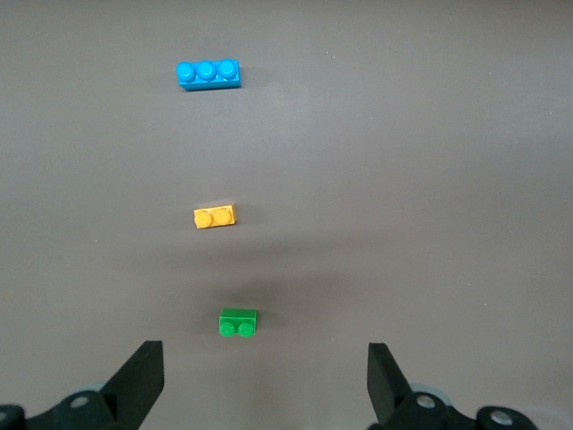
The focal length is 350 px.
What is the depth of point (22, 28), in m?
0.54
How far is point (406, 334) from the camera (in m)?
0.66
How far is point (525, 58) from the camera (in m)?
0.59
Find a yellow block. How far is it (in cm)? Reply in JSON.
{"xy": [221, 215], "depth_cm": 56.2}
